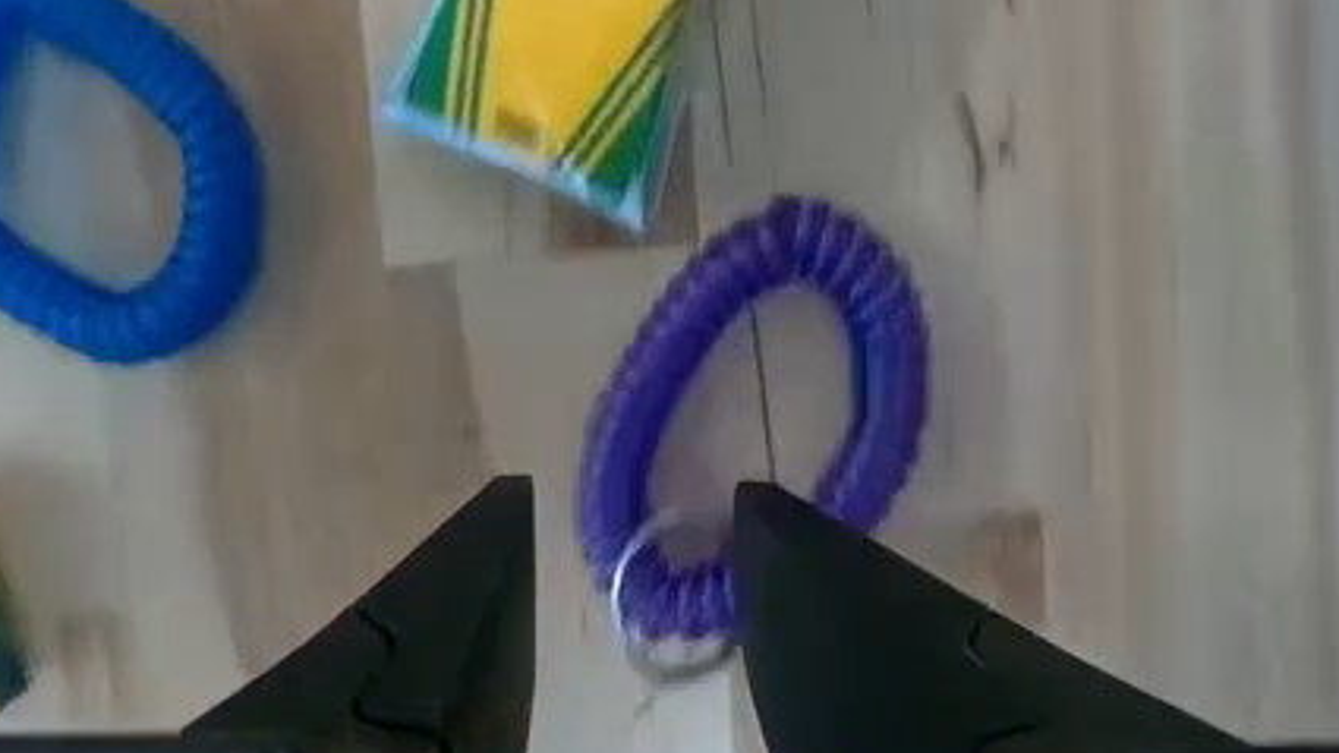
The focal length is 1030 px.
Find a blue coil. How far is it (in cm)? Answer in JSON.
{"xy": [17, 4], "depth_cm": 13.9}
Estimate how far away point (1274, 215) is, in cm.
13.4
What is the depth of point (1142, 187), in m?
0.135
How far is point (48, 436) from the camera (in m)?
0.154
